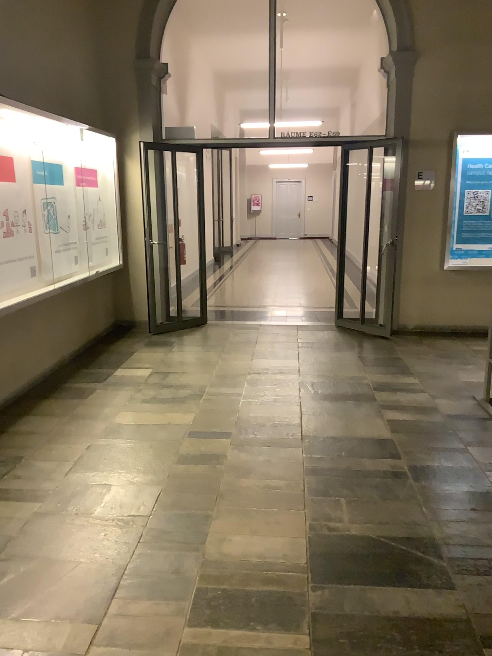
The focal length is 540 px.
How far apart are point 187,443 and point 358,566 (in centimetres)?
147

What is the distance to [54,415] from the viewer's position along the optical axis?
3.94 metres

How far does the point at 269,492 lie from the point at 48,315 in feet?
8.75

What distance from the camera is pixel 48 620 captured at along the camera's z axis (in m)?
2.00

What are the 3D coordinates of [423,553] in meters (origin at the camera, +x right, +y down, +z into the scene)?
(0.77, 1.01, 2.36)

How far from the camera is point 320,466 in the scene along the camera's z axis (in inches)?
124

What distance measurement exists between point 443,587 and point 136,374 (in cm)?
323

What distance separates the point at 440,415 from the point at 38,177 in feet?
11.8

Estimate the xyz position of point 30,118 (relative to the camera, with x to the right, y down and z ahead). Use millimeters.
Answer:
(-1642, -1556, 4176)

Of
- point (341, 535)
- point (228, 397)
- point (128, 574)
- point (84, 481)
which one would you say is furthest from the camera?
point (228, 397)

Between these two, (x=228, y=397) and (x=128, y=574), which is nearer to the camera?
(x=128, y=574)

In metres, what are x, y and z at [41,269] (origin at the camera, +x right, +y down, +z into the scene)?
(-1.67, -0.42, 4.47)

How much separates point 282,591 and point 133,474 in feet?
4.03

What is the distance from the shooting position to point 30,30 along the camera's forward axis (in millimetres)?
4277

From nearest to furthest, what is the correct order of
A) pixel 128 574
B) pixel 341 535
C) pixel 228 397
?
pixel 128 574
pixel 341 535
pixel 228 397

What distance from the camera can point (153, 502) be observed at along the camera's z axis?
278 centimetres

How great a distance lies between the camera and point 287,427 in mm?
3688

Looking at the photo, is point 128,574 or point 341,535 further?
point 341,535

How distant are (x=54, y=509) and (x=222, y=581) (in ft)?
3.31

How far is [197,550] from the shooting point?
2.39 meters

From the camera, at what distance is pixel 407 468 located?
3.10 meters

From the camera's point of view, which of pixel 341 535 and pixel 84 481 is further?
pixel 84 481

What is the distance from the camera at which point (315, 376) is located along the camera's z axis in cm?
469
